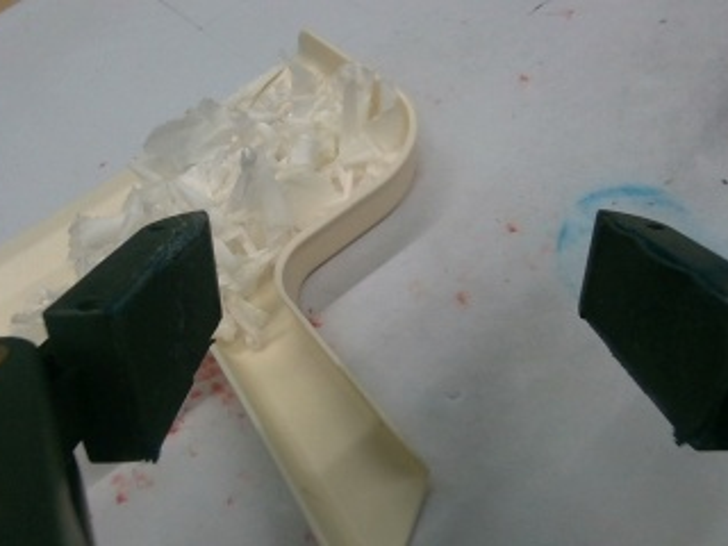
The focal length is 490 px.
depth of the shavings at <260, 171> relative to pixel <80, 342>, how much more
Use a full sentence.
The offset in depth of the shavings at <260, 171> relative to pixel <80, 342> is 0.075 m.
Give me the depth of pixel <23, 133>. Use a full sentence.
From where the picture was taken, pixel <23, 133> is about 0.241 m away.
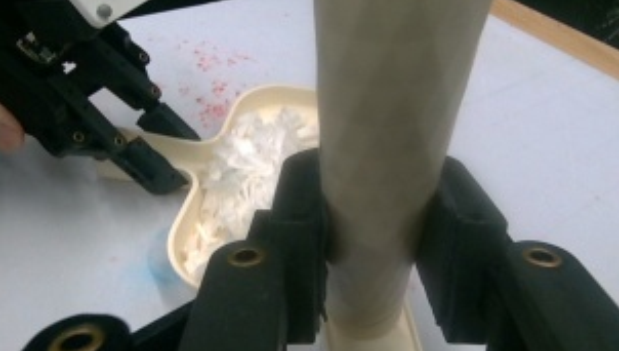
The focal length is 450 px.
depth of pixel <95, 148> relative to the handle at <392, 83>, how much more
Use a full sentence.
The offset in depth of pixel <95, 148> relative to the handle at <392, 83> is 0.173 m.
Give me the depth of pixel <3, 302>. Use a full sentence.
From where the picture was taken, pixel <3, 302> is about 0.229 m away.
